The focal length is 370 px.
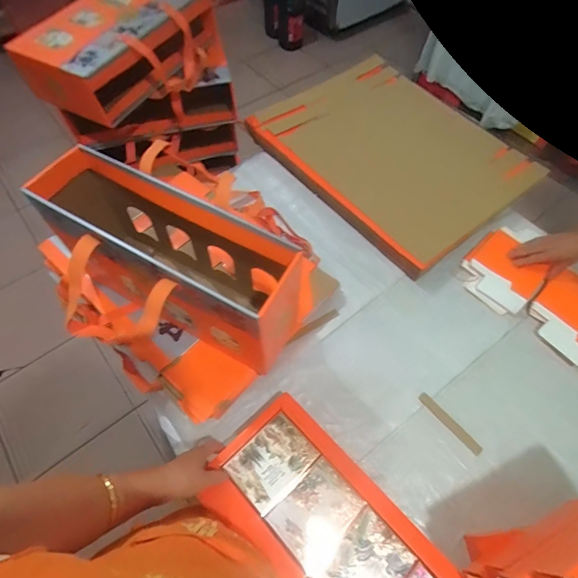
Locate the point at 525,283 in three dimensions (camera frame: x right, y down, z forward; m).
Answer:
(0.508, -0.011, 0.800)

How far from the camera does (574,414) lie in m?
0.706

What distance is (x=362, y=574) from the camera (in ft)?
1.735

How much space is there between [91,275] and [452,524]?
2.640 ft

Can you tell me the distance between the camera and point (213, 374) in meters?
0.673

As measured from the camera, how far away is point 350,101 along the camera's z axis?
1074mm

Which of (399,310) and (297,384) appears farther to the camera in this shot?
(399,310)

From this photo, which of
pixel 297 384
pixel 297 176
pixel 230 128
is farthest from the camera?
pixel 230 128

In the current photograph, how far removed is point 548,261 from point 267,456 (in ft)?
2.275

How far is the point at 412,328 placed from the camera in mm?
777

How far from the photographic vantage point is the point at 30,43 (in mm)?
809

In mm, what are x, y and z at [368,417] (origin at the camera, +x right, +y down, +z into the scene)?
(148, 238, 689)

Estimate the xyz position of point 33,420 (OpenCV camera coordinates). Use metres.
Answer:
(-1.012, 0.519, 1.473)

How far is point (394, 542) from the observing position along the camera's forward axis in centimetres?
54.6

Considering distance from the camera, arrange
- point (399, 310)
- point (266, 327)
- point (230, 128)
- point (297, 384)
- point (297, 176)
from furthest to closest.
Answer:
point (230, 128), point (297, 176), point (399, 310), point (297, 384), point (266, 327)

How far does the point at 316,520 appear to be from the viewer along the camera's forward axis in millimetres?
564

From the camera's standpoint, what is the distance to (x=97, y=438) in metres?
1.293

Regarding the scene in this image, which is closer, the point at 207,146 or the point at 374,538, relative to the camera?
the point at 374,538

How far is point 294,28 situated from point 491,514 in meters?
2.543

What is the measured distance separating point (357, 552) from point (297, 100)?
1.091 meters

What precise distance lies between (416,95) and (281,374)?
0.939 metres

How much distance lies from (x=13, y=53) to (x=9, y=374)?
1.145 meters

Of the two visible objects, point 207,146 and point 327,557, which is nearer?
point 327,557
